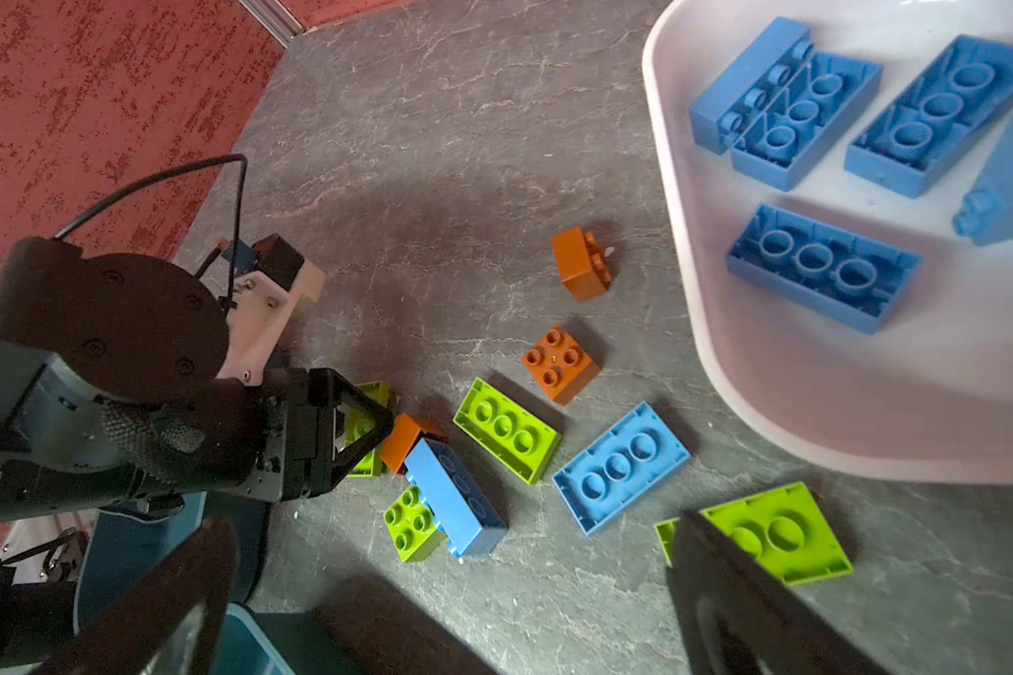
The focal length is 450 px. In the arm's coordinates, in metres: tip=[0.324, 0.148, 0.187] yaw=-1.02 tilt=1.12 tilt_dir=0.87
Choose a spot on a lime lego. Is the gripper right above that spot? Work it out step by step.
Lime lego: at (781, 532)
Where the gripper would land: (635, 561)
Gap right in the picture ≈ 0.064 m
Gap up in the picture ≈ 0.008 m
Picture right, in the arm's axes = (cos(yaw), sin(yaw)) = (cos(-1.02), sin(-1.02)) = (0.523, -0.852)
Picture up, in the arm's axes = (-sin(yaw), cos(yaw)) = (0.852, 0.523)
Move = gap right × picture right + gap up × picture up = 0.064 × (0.523, -0.852) + 0.008 × (0.852, 0.523) = (0.040, -0.050) m
Target = tip + move = (0.324, 0.148) + (0.040, -0.050) = (0.364, 0.098) m
Distance to move = √(0.040² + (-0.050)²) = 0.064 m
Lined up (within 0.02 m)? 0.064 ≥ 0.02, so no
